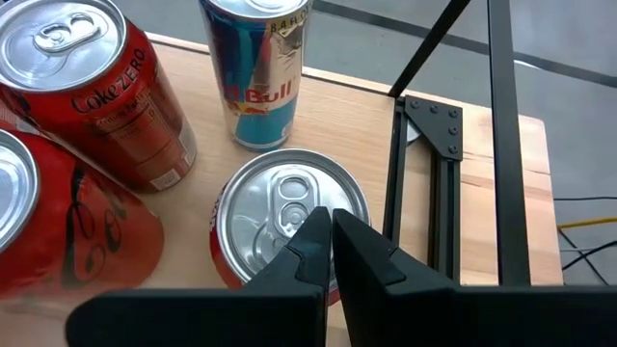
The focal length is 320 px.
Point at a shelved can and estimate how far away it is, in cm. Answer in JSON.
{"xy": [288, 217], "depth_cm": 11.2}
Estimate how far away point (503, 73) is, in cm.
12.9
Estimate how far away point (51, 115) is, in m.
0.124
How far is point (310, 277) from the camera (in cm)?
6.2
